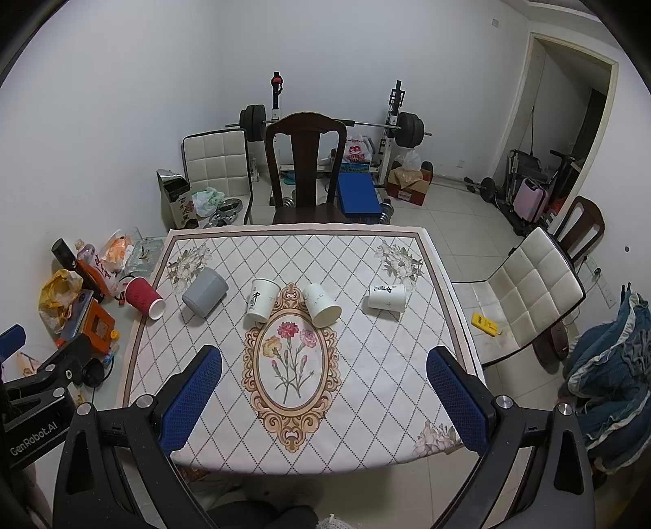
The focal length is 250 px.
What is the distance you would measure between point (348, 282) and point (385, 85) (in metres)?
2.113

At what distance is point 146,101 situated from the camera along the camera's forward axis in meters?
0.721

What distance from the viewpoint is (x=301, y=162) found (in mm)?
1227

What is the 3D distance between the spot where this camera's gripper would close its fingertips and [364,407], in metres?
0.423

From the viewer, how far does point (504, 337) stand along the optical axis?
888 mm

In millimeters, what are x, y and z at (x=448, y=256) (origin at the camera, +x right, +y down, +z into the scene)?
(986, -155, 1811)

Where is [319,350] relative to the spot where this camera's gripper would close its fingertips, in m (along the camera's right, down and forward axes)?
(-0.012, 0.132, 0.418)

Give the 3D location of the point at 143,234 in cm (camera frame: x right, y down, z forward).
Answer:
(-82.3, -18.8, 91.5)

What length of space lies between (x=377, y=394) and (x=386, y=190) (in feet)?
6.903

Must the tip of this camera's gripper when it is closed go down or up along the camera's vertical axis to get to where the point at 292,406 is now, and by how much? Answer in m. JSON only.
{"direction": "down", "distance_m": 0.232}

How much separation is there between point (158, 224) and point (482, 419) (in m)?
1.365

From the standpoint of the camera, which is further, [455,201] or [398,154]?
[455,201]

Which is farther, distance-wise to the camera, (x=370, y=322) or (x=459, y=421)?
(x=370, y=322)

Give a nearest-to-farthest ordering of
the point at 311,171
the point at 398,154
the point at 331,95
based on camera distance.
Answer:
the point at 311,171
the point at 331,95
the point at 398,154

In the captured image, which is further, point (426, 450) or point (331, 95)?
point (331, 95)

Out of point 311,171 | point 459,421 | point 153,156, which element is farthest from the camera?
point 311,171

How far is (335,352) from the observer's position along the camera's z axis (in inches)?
21.50

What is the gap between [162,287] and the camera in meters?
0.625

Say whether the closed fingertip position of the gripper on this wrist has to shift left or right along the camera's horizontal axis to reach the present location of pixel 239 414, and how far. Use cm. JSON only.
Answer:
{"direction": "left", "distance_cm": 17.5}

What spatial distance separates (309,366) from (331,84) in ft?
7.366

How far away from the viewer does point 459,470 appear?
0.831 metres

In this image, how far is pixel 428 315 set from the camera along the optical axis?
617mm

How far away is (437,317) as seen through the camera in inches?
24.22

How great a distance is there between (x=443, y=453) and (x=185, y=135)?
2.277 metres

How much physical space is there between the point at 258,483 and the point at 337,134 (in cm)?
256.6

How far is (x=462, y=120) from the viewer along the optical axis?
1.984 m

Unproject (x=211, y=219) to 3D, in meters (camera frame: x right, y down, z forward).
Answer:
(-0.620, -0.313, 1.267)
